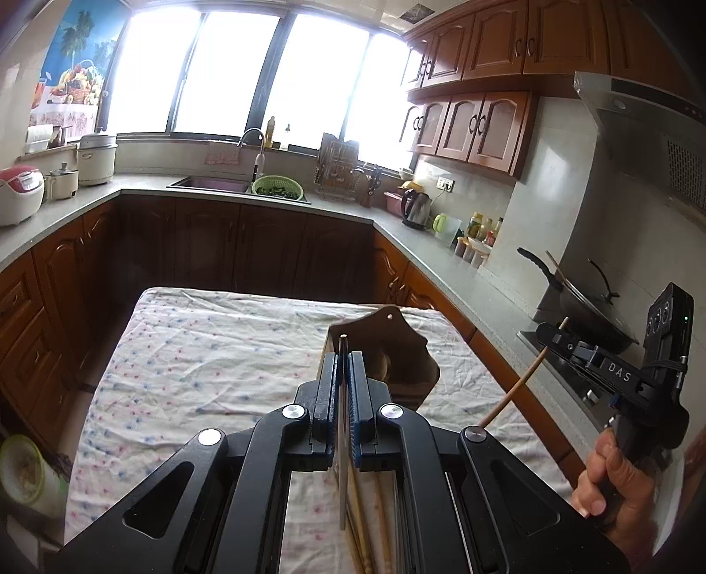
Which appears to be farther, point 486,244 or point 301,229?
point 301,229

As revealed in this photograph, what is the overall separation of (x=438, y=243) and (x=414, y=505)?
148.1cm

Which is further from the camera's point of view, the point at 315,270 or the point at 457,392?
the point at 315,270

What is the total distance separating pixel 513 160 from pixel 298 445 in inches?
47.38

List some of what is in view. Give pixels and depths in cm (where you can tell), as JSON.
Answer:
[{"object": "wooden utensil holder", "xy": [399, 348], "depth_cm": 36.7}, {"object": "thin metal chopstick", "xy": [342, 476]}, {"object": "flowered cloth", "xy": [198, 353], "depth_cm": 41.2}]

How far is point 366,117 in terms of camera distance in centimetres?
182.3

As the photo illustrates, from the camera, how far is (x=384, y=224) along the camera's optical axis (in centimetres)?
142.1

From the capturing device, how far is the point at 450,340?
65.4cm

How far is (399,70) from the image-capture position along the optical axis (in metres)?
1.565

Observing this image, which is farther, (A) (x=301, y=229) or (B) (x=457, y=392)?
(A) (x=301, y=229)

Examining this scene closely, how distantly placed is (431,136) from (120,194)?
1808 millimetres

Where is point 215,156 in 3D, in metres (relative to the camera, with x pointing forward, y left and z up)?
(1.539, 0.834, 0.894)

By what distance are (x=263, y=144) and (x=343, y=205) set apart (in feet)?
2.204

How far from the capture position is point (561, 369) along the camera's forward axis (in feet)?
1.702

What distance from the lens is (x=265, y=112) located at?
162.5 centimetres

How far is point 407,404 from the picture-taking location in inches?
13.40

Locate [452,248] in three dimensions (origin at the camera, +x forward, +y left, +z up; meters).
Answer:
(1.394, -0.620, 0.227)

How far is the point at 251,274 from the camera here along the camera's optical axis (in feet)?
4.790
